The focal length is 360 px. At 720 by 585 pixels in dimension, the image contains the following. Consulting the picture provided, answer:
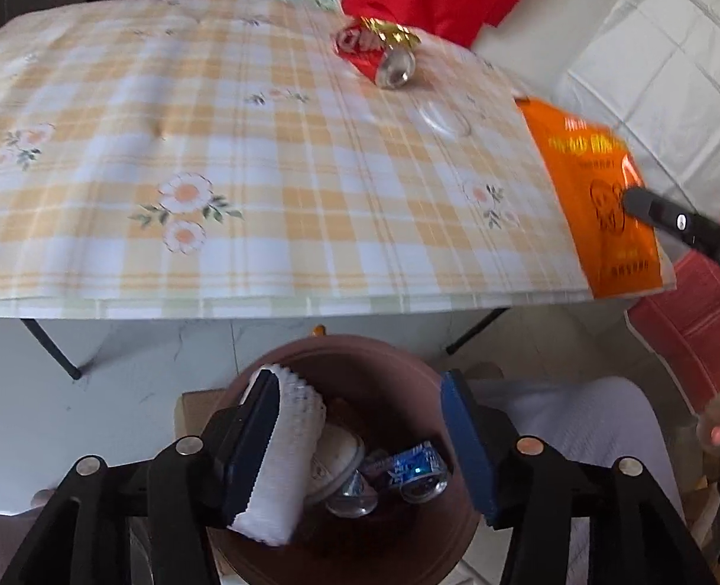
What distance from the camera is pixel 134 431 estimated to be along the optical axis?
520 mm

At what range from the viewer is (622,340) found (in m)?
0.941

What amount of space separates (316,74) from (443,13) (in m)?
0.412

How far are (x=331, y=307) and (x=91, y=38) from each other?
0.472 m

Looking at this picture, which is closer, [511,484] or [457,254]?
[511,484]

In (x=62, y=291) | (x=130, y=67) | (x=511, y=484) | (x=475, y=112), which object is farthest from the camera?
(x=475, y=112)

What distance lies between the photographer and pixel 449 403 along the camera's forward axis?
0.105 meters

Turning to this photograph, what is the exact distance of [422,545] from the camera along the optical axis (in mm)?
292

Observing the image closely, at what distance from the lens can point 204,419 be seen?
18.55 inches

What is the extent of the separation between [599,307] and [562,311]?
128mm

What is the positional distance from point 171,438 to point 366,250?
53.0cm

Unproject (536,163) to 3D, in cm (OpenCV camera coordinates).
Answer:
(24.6, -17.7, 44.1)

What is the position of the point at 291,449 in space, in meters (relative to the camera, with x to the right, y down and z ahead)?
(-0.053, 0.122, 0.260)

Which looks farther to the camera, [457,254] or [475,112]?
[475,112]

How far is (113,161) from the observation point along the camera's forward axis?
0.692 ft

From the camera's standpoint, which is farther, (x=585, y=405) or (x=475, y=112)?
(x=475, y=112)

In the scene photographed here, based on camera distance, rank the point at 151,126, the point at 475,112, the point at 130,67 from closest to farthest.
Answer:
the point at 151,126 < the point at 130,67 < the point at 475,112

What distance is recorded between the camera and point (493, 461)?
2.87 inches

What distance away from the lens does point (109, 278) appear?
0.174m

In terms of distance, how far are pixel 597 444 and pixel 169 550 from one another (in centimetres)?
38.3

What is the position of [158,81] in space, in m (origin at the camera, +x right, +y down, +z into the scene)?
(-0.198, -0.205, 0.271)

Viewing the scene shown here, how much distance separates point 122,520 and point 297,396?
236 mm

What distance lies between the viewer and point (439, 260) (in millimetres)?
270
